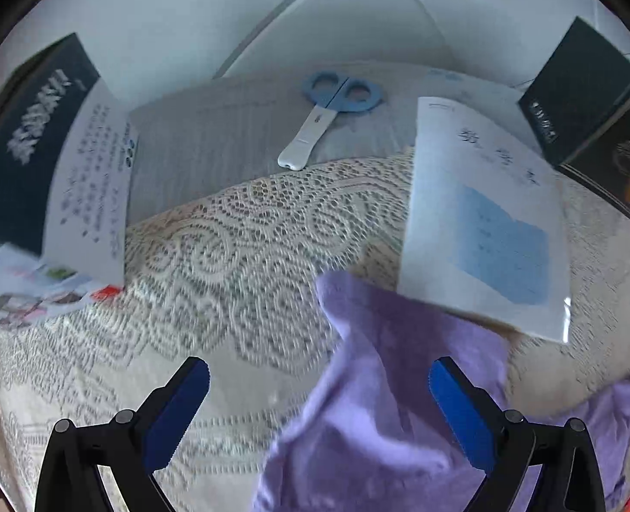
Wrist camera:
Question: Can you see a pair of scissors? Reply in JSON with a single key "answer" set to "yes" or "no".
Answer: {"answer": "yes"}

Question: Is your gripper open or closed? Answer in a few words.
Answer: It is open.

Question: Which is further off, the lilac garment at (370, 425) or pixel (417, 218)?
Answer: The more distant is pixel (417, 218).

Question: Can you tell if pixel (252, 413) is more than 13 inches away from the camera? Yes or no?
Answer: No.

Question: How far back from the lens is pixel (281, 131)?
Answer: It's 8.0 inches away.

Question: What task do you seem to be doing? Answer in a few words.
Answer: Probably picking up or folding purple cloth.

